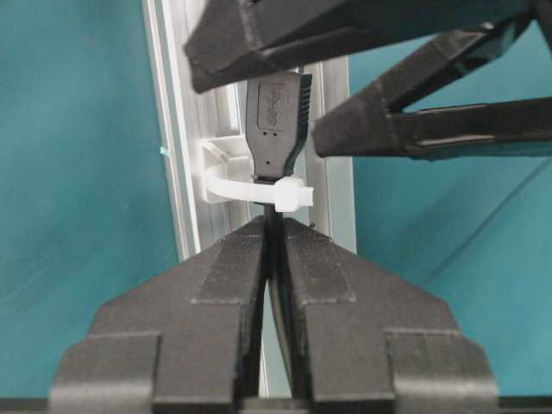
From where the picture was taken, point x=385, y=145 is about 151mm away.
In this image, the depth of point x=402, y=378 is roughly 70mm.
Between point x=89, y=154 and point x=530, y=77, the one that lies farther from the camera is point x=530, y=77.
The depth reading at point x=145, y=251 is 199mm.
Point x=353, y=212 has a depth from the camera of 200mm.
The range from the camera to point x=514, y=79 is 242mm.
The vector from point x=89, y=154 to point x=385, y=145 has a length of 96mm.
